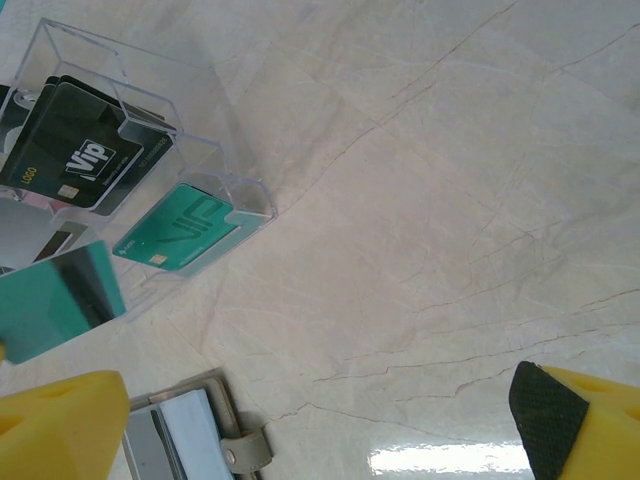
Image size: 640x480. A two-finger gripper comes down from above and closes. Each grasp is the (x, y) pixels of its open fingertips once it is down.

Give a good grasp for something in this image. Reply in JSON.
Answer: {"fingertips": [[174, 179], [202, 283]]}

